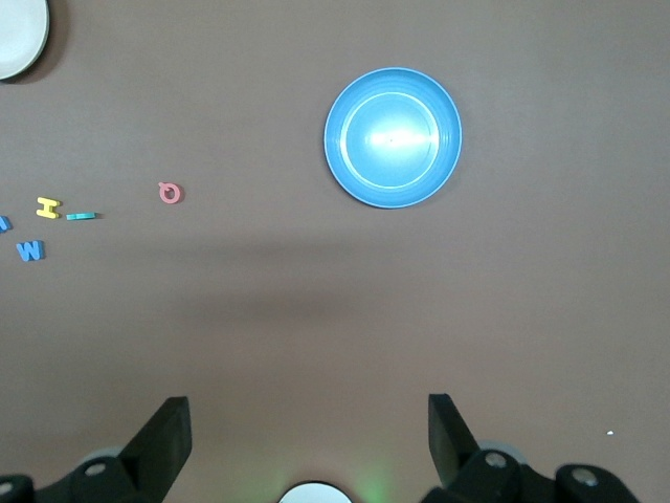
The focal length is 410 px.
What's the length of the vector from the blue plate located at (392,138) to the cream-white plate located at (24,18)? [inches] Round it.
23
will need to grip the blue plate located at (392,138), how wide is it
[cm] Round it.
20
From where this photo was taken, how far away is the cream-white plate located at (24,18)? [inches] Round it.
24
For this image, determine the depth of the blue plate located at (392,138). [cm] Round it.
60
